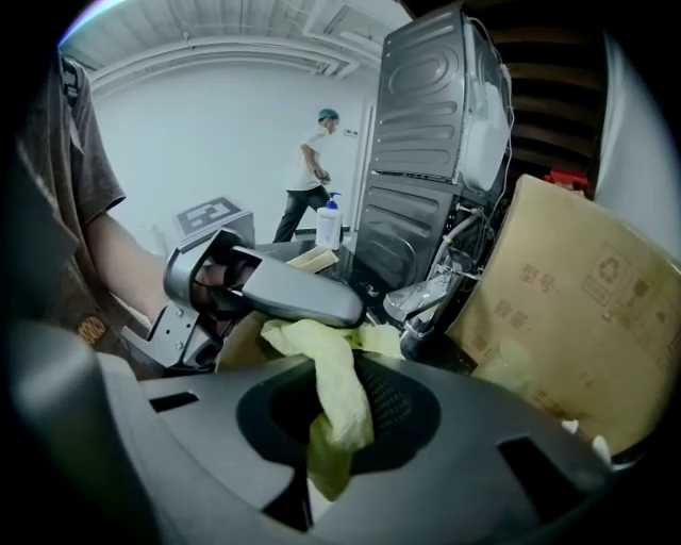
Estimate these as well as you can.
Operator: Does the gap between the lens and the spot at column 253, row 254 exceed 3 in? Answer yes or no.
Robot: yes
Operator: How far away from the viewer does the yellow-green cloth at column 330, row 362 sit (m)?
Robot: Close to 0.085 m.
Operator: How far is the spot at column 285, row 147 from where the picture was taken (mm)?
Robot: I'd estimate 1620 mm.
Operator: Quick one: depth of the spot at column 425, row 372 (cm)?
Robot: Around 6.1 cm.
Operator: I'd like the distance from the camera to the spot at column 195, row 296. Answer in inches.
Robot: Roughly 3.3 in.
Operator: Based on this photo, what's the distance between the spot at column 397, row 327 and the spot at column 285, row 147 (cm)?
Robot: 219.7 cm or so.
